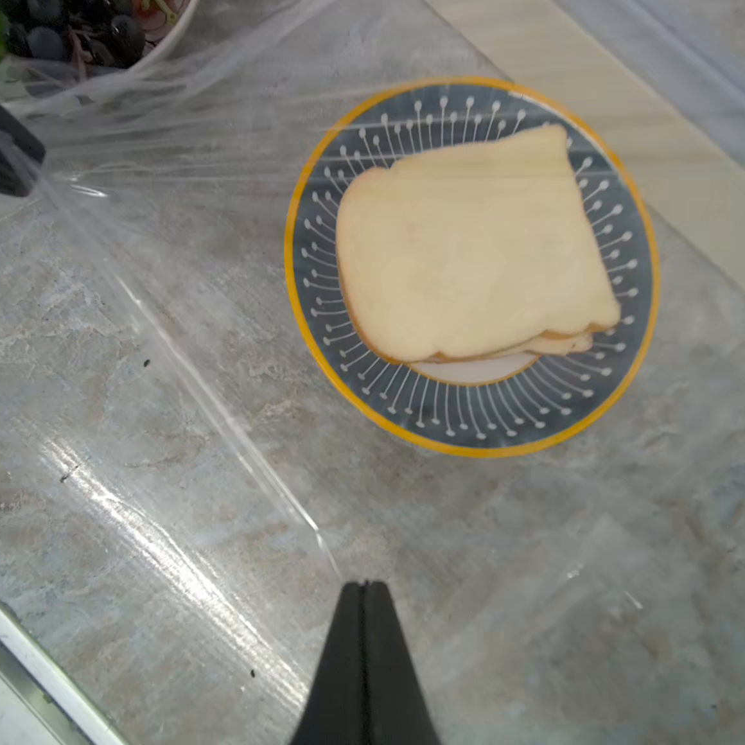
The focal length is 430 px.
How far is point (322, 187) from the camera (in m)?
0.24
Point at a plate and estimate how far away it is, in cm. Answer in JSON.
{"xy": [506, 406], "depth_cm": 24.9}
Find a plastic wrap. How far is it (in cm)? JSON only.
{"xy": [506, 545], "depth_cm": 24.6}
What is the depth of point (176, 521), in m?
0.23
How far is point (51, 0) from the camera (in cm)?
23.6
